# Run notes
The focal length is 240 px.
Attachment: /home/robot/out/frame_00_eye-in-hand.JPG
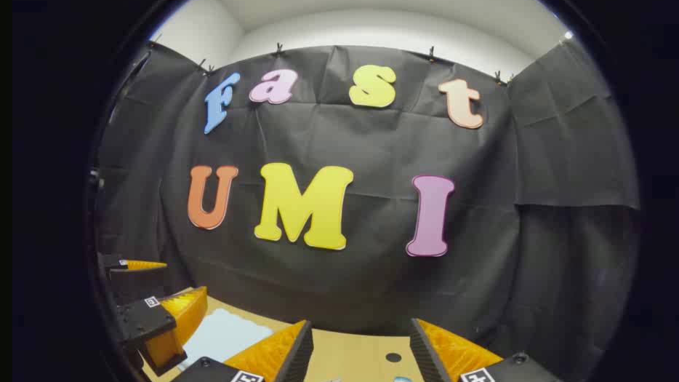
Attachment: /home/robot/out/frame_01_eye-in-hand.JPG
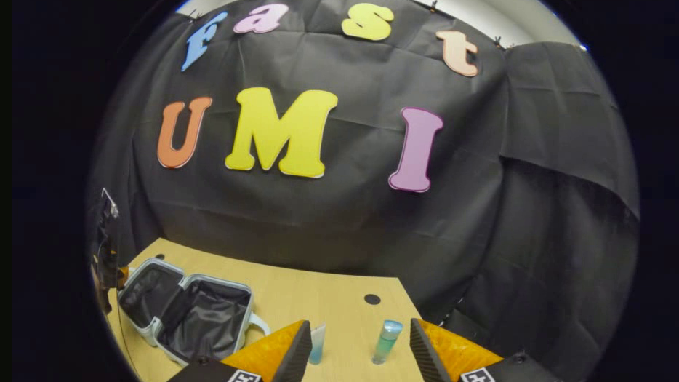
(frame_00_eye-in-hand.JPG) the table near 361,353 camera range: 616 mm
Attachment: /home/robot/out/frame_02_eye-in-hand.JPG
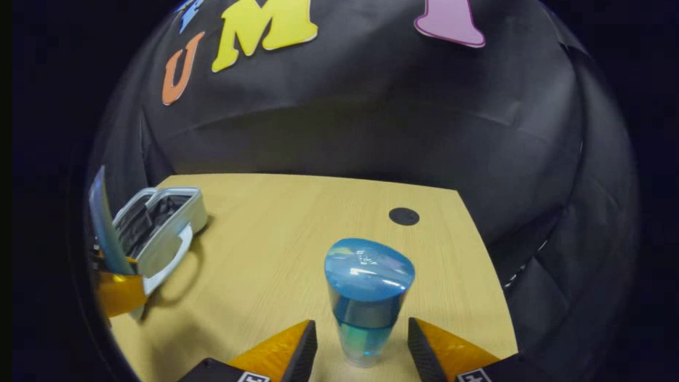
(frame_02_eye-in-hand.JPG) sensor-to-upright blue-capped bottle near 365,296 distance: 84 mm
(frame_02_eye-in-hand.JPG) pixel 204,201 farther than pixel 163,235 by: 227 mm
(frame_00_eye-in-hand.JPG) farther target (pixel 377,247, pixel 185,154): Pixel 185,154
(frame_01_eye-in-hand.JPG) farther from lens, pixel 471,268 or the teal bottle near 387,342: Pixel 471,268
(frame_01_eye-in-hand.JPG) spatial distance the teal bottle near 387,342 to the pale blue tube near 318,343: 145 mm
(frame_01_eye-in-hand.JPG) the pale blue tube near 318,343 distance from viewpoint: 368 mm
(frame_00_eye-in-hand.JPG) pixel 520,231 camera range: 808 mm
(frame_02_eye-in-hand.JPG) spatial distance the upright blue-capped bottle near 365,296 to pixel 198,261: 355 mm
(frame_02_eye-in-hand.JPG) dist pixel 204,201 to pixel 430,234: 513 mm
